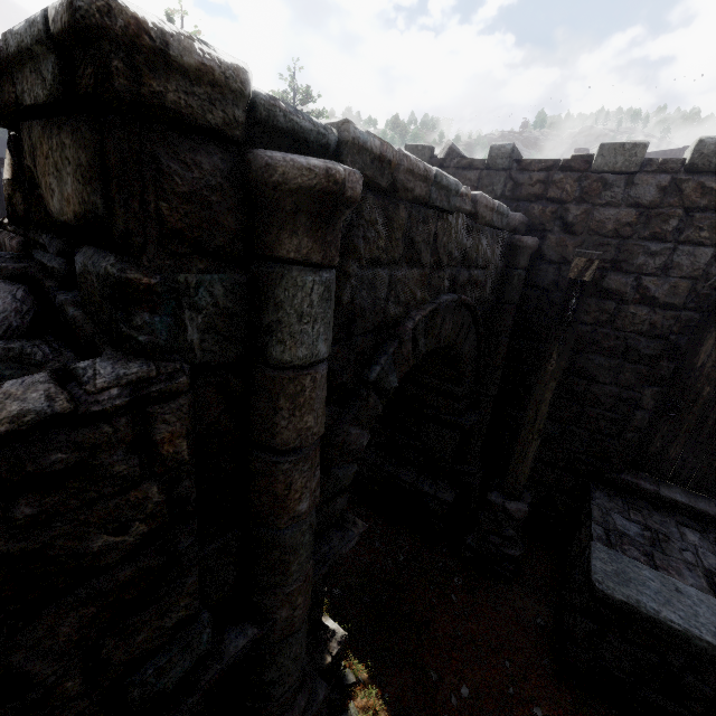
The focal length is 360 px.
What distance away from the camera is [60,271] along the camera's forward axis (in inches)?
67.4

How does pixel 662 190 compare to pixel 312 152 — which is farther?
pixel 662 190

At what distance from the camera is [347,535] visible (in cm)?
308

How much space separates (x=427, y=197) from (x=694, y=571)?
5.42 m

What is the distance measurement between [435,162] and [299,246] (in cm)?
545

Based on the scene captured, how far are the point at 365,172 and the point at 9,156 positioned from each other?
1934 millimetres

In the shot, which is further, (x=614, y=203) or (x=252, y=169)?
(x=614, y=203)

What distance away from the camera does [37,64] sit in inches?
49.4

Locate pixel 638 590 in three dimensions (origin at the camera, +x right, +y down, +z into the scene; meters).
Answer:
(3.05, 2.53, 3.89)

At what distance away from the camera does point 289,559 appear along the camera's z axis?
224 centimetres

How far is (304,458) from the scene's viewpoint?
207 cm

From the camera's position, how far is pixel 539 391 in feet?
15.8

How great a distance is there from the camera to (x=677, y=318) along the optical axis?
4.82 m

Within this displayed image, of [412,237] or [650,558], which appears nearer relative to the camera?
[412,237]

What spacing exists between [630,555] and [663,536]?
33.7 inches

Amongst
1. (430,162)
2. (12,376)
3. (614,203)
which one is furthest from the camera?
(430,162)

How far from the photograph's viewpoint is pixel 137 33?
1071 millimetres

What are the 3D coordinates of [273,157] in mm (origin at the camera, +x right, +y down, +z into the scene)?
(-346, -822, 1465)

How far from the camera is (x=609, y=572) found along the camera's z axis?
407 centimetres

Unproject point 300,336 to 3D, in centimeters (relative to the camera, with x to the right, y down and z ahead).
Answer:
(-29, -11, 178)

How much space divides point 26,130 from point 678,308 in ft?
21.6

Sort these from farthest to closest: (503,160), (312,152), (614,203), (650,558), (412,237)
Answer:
1. (503,160)
2. (614,203)
3. (650,558)
4. (412,237)
5. (312,152)

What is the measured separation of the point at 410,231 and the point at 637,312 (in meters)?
4.21
